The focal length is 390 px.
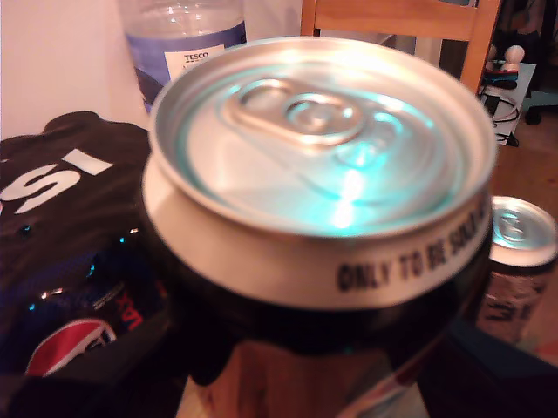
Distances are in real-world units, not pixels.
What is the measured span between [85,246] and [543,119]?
252.3 cm

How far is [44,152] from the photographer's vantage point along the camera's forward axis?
1.194 ft

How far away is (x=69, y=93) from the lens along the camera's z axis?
18.50 inches

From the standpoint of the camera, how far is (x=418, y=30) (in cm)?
64.3

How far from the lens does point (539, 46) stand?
7.660 feet

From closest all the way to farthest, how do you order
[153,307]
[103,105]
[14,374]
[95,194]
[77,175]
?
[14,374]
[153,307]
[95,194]
[77,175]
[103,105]

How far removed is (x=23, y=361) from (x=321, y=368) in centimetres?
22.0

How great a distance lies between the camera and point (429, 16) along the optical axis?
2.050 feet

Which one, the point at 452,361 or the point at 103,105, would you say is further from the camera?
the point at 103,105

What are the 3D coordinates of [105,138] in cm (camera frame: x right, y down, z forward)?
(-17.3, -7.2, 38.2)

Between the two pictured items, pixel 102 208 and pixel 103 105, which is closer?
pixel 102 208

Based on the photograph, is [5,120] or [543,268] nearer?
[543,268]

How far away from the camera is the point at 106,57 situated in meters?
0.494

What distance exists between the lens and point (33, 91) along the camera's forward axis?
1.426 ft

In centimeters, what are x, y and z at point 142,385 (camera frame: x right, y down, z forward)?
(-3.3, 3.9, 9.1)

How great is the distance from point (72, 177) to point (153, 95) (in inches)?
8.54

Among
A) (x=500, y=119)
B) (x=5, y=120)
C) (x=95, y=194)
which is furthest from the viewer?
(x=500, y=119)

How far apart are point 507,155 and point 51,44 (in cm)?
57.8

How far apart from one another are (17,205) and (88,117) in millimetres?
157

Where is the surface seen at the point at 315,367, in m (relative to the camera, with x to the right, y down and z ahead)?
(0.005, 0.024, 0.062)

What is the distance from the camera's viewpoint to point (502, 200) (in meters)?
0.273

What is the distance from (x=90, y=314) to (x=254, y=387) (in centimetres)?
20.6

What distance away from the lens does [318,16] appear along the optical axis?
719mm
